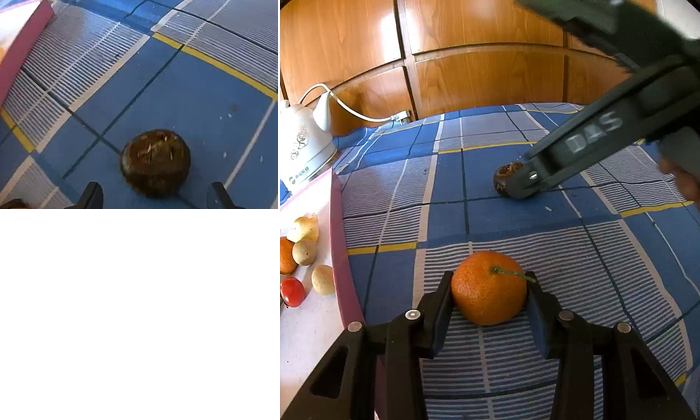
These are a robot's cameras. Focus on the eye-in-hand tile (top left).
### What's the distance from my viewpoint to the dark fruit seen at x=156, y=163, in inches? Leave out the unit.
5.3

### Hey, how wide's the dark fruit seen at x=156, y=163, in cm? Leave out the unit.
4.5

